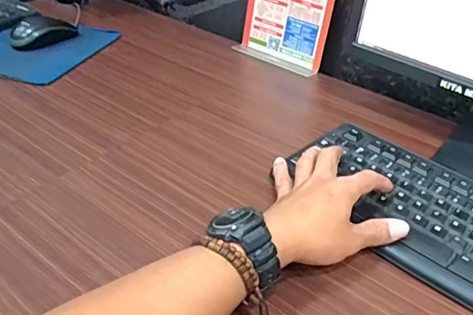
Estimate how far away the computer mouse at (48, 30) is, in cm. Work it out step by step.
Edge pixels: (10, 43), (78, 27)
True span ≈ 10.9 cm
Apparent span = √((78 - 10)² + (43 - 27)²) = 70 px
Focal length ≈ 480 px
Distance = focal length × true span / apparent span = 480 × 10.9 / 70 = 74.7 cm
